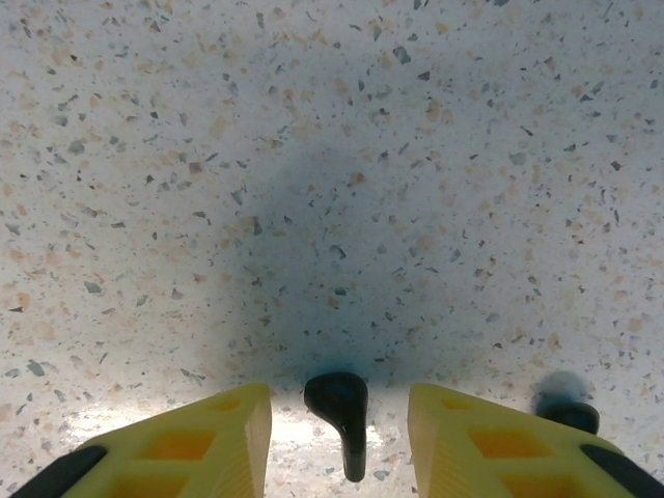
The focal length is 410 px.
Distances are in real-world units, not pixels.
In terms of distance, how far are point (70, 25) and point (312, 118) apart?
6.1 centimetres

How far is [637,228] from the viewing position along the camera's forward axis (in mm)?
110

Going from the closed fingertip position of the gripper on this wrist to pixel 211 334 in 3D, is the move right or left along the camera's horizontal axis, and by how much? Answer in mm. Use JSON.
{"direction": "left", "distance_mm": 34}

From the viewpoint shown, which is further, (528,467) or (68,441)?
(68,441)

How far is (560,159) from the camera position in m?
0.107

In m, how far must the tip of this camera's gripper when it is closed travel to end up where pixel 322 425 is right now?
0.023

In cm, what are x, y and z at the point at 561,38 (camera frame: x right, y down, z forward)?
(5.9, -5.5, 10.3)

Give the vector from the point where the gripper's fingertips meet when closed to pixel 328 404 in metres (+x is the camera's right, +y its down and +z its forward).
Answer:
(-0.003, 0.003, 0.009)

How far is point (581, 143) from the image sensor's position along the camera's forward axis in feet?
0.350

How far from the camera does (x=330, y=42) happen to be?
10.0cm

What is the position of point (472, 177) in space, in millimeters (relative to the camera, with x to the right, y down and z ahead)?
(36, -20, 106)

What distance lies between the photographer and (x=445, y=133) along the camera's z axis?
10.4 centimetres

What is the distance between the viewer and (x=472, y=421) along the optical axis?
2.81 inches

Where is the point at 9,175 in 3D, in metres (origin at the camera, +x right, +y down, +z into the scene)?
(-0.079, -0.019, 0.099)

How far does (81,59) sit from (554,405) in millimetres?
153

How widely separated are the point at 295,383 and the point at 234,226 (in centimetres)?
4.5

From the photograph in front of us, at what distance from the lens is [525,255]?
0.109m

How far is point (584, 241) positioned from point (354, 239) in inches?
2.49

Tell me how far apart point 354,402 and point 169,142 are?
3.13 inches

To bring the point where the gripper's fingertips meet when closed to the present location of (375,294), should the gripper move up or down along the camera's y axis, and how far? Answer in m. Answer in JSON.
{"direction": "up", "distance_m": 0.024}

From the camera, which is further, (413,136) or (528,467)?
(413,136)

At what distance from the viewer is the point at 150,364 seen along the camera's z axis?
10.7 centimetres

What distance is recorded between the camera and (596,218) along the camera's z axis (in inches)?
4.30

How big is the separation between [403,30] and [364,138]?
2.8 centimetres

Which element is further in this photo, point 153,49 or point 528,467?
point 153,49
